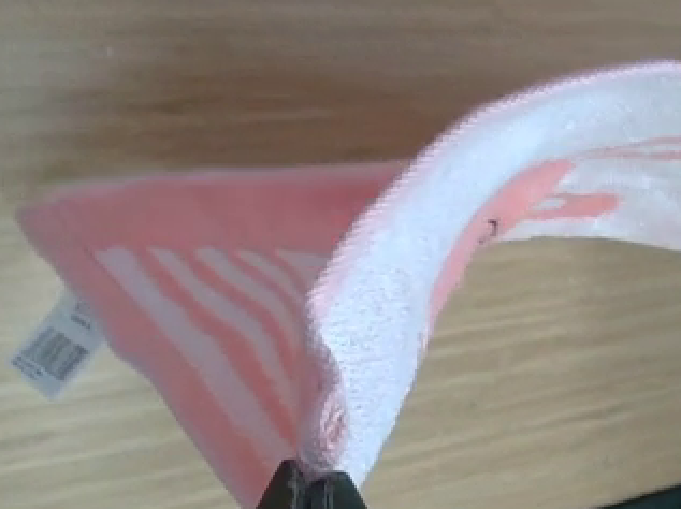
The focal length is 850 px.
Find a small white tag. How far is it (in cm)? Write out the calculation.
Location: (65, 342)
Edge pixels: (28, 378), (91, 313)
Span in pixels = √((91 - 28)² + (378 - 313)²) = 91 px
Physical span ≈ 3.7 cm
Depth = focal length · physical span / span in pixels = 850 · 3.7 / 91 = 34.6 cm
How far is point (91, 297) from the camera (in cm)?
33.3
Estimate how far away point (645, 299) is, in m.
0.48
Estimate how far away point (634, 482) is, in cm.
52.7
